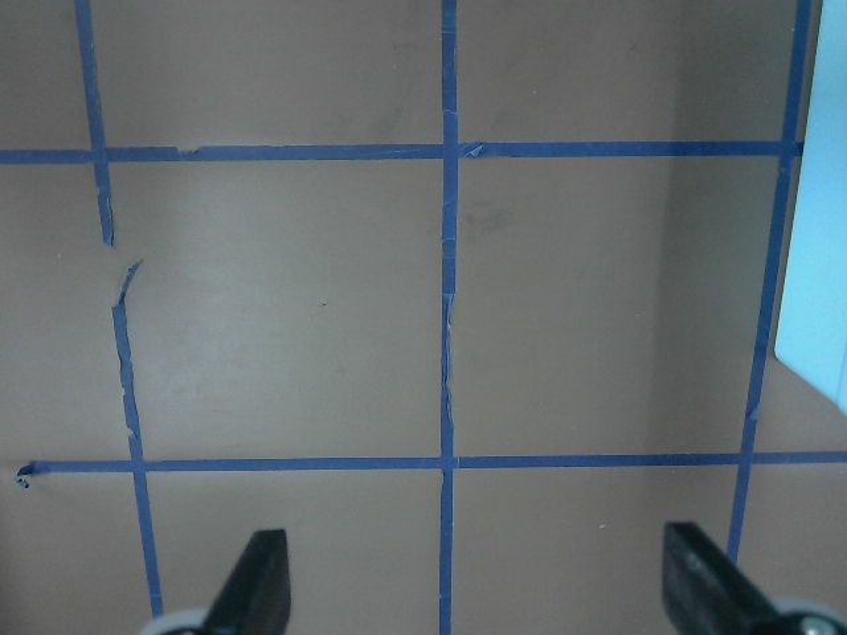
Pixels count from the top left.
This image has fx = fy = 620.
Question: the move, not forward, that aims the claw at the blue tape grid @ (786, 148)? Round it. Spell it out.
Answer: Twenty-four centimetres to the right, then fifteen centimetres up

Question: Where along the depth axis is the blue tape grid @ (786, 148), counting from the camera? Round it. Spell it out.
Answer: Forty-three centimetres

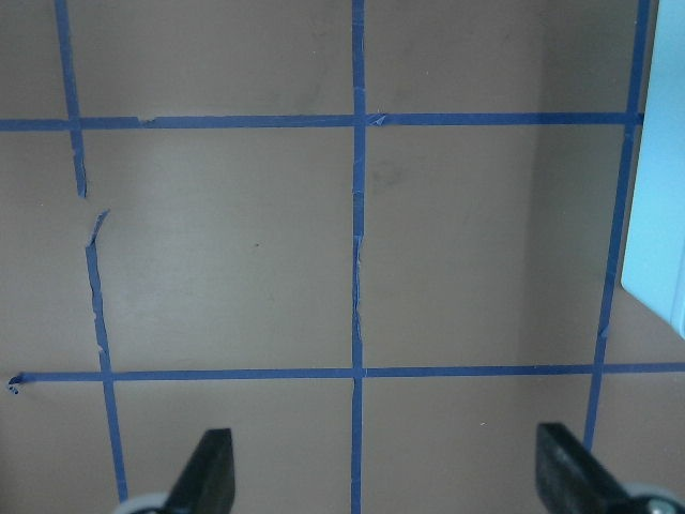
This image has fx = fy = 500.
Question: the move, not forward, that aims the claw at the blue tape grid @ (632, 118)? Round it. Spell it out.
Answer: Twenty-four centimetres to the right, then fifteen centimetres up

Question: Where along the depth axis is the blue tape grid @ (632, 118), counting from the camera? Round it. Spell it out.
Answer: Forty-three centimetres

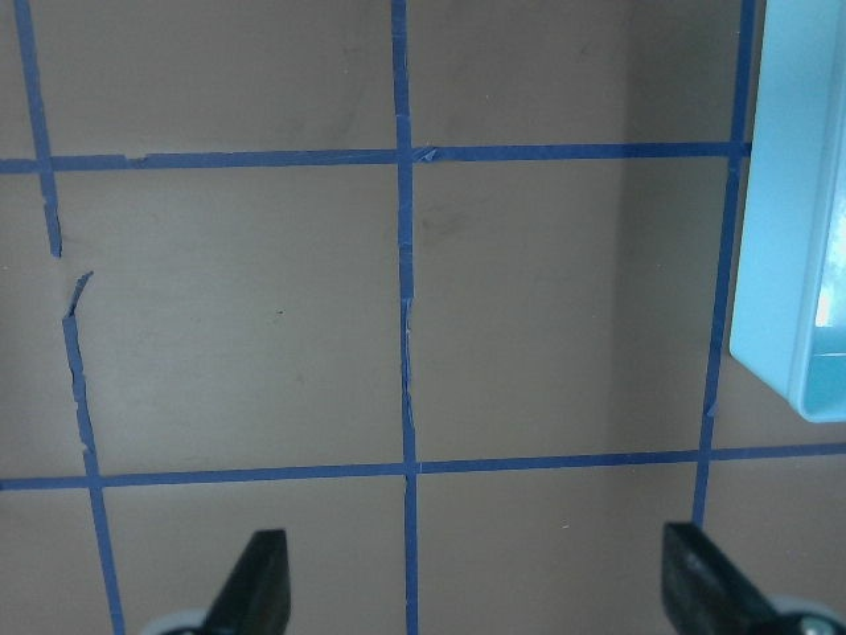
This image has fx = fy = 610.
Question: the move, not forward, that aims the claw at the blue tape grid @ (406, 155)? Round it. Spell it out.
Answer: Three centimetres to the left, then fourteen centimetres up

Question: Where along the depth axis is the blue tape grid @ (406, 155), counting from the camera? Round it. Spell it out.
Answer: Forty-three centimetres

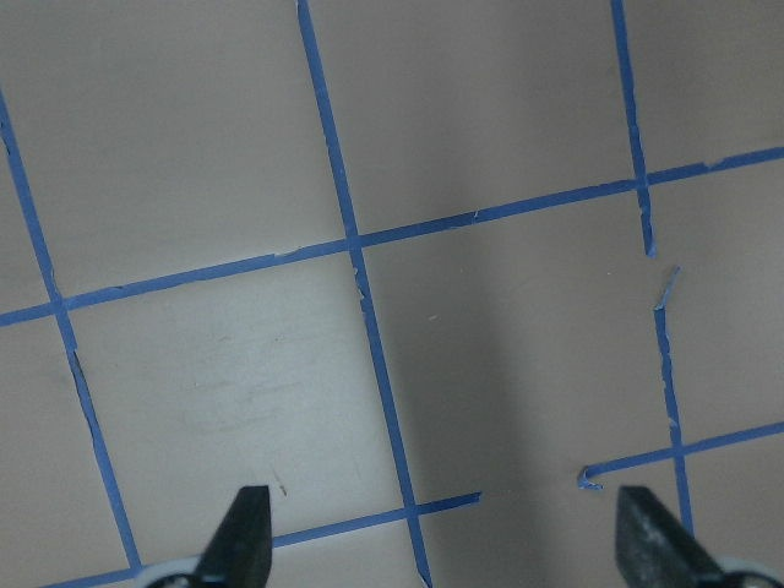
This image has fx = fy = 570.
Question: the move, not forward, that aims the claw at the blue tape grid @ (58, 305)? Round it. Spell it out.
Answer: Twenty-eight centimetres to the left, then two centimetres up

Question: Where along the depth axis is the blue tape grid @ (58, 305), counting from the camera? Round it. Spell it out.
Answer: Forty-five centimetres

